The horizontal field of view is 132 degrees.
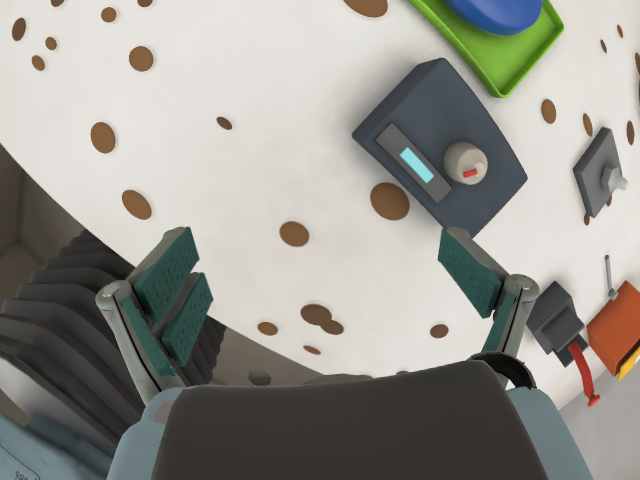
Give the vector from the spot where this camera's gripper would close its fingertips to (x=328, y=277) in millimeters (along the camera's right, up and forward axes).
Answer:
(8, -31, 153)

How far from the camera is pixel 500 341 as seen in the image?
6.4 centimetres

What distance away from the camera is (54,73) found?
0.517ft

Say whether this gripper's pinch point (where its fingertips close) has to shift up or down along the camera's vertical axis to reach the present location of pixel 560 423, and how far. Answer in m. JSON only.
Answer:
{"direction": "down", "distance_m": 0.023}

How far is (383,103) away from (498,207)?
12.9 centimetres

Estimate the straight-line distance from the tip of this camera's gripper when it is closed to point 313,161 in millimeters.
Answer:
122

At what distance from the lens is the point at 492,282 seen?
0.09 meters

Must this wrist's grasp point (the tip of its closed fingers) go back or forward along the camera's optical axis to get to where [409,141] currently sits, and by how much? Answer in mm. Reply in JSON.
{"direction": "forward", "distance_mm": 40}

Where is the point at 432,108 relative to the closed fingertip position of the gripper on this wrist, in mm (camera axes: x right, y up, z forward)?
(76, 97, 32)

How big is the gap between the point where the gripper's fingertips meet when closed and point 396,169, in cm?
9.3

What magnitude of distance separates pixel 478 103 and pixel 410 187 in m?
0.08

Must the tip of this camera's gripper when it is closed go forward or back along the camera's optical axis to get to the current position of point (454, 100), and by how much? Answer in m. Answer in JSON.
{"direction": "forward", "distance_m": 0.029}

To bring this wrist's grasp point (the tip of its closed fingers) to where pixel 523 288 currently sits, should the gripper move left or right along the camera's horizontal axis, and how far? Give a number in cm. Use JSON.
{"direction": "right", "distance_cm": 7.2}

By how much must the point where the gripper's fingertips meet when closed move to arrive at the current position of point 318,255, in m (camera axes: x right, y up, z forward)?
(-0.002, -0.008, 0.140)

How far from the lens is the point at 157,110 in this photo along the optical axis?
7.77 inches

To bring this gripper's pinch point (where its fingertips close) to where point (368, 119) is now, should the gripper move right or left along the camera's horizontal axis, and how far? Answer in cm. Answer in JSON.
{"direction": "right", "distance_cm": 3.7}

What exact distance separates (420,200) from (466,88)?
0.09 meters

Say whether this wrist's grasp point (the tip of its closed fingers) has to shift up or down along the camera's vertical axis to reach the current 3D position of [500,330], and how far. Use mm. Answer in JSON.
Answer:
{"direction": "down", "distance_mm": 19}

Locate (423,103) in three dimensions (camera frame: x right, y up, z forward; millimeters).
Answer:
(70, 92, 163)

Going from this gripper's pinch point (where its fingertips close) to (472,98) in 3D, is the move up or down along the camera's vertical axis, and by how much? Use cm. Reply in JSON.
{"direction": "up", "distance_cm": 10.8}
